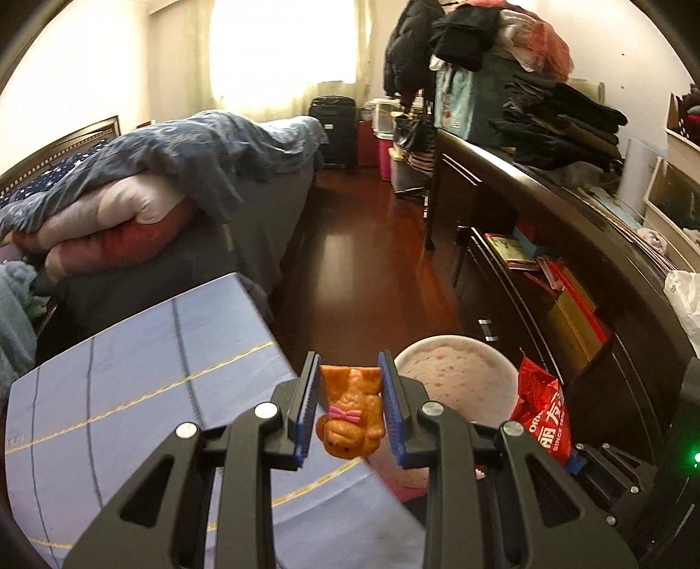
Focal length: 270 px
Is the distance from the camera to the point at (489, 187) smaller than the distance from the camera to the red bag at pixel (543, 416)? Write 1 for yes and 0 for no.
0
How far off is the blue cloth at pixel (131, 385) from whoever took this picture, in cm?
roughly 22.3 cm
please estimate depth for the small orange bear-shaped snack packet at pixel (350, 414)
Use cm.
roughly 9.9 cm
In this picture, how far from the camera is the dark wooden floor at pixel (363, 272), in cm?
roughly 124.3 cm
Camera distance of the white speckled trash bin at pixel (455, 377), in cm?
roughly 44.3 cm
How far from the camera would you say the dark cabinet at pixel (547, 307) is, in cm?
roughly 53.9 cm
